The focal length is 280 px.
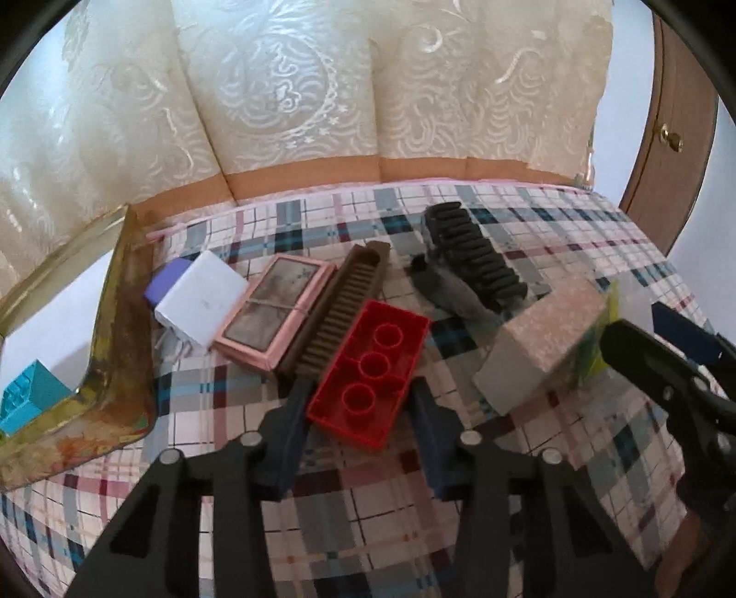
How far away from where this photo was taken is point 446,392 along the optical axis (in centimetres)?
12.7

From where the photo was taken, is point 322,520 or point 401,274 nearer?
point 322,520

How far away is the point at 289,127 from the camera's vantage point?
19.8 centimetres

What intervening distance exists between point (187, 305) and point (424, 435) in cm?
12.8

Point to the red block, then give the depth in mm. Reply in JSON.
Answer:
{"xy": [370, 368], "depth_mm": 119}

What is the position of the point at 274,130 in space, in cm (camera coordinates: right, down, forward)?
(-7.4, -15.9, 19.7)

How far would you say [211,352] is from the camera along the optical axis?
0.466ft

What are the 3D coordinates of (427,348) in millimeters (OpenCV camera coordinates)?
(35, 18, 143)

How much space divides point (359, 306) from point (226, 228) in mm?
150

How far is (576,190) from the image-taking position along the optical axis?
29.4cm

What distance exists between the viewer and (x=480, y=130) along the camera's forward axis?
22.7 cm

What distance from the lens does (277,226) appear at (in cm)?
21.2

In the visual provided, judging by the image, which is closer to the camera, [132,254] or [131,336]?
[131,336]

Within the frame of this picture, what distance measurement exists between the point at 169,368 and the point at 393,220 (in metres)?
0.194

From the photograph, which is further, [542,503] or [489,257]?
[489,257]

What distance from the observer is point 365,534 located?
8.8 centimetres

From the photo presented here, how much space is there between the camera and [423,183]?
0.250 meters

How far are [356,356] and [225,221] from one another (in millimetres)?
179
